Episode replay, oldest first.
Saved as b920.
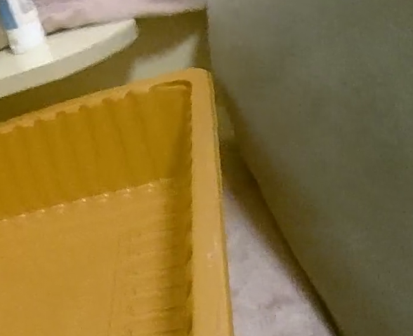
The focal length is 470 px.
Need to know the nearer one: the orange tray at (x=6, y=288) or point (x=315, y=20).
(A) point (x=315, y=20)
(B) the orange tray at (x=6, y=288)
A

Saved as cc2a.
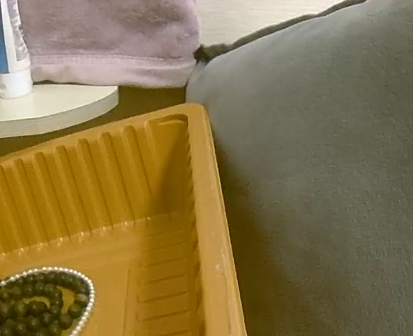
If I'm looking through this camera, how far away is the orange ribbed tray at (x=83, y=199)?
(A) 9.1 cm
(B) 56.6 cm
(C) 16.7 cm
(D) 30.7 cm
D

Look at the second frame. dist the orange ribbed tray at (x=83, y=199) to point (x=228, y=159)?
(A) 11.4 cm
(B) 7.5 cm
A

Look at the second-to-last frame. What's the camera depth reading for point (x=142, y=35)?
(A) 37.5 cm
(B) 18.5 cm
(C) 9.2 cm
A

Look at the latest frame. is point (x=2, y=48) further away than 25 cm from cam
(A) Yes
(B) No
A

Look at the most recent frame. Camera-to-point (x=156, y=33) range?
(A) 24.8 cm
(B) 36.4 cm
B

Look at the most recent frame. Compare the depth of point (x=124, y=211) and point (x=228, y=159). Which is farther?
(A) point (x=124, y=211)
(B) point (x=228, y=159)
A

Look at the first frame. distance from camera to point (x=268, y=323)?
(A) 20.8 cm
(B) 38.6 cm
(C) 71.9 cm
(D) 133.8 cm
A

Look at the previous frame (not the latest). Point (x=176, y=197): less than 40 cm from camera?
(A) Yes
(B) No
A

